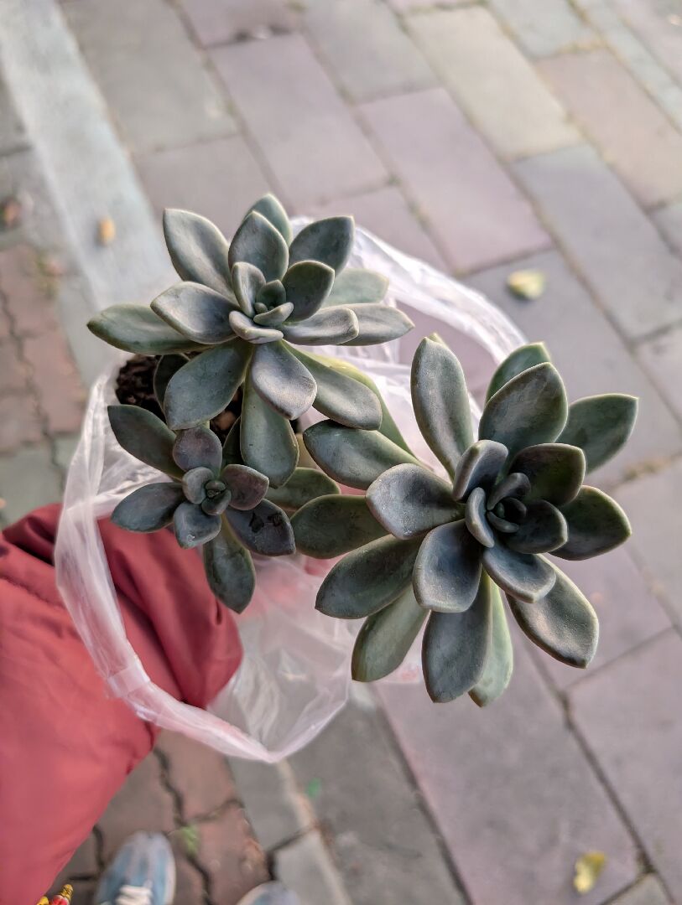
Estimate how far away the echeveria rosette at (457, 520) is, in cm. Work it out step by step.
Endpoints: (538, 343), (433, 700)
Actual span ≈ 17.2 cm
Apparent span = sqrt((538 - 433)^2 + (700 - 343)^2) = 372 px
Focal length ≈ 630 px
Depth = focal length * actual span / apparent span = 630 * 17.2 / 372 = 29.1 cm
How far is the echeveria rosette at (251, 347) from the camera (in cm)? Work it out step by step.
Endpoints: (89, 323), (411, 327)
Actual span ≈ 15.1 cm
Apparent span = sqrt((411 - 89)^2 + (327 - 323)^2) = 322 px
Depth = focal length * actual span / apparent span = 630 * 15.1 / 322 = 29.5 cm
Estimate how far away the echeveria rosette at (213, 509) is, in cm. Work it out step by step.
Endpoints: (109, 413), (295, 551)
Actual span ≈ 11.2 cm
Apparent span = sqrt((295 - 109)^2 + (551 - 413)^2) = 232 px
Depth = focal length * actual span / apparent span = 630 * 11.2 / 232 = 30.4 cm
